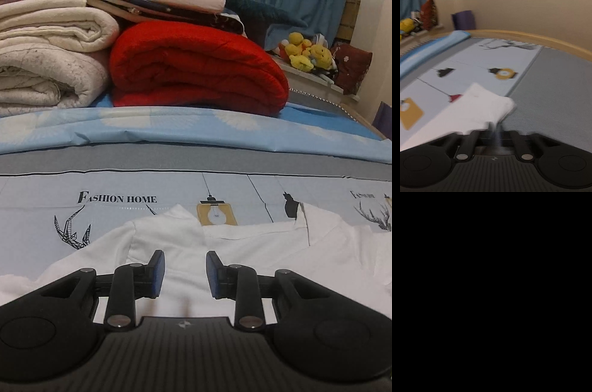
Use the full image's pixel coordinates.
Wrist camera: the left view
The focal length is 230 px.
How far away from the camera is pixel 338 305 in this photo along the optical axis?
0.061m

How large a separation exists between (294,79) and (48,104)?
124.1 cm

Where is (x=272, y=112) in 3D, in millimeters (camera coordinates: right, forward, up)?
(261, 691, 283)

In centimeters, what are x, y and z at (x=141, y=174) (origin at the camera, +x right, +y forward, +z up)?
(-9.4, 38.1, 3.8)

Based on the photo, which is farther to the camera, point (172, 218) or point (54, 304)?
point (172, 218)

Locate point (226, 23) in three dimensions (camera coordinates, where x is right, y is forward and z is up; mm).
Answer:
(101, 541, 539)

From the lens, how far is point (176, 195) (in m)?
0.358

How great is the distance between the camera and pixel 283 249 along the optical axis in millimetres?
319

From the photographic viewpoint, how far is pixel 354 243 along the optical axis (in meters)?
0.354

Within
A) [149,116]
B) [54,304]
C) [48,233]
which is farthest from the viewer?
[149,116]

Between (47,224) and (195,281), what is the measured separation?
221 mm

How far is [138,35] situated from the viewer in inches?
18.07

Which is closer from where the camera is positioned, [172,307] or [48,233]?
[172,307]

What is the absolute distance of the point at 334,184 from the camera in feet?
1.604

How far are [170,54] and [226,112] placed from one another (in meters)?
0.222

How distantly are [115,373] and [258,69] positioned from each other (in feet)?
2.234

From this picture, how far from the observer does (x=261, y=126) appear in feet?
1.913

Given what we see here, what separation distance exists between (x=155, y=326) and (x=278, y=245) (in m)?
0.302

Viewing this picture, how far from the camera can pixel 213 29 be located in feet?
1.672

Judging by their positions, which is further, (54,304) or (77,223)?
(77,223)

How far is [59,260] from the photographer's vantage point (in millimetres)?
219

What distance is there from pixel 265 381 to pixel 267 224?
330 mm

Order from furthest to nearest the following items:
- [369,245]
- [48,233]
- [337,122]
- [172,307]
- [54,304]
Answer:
[337,122], [369,245], [48,233], [172,307], [54,304]
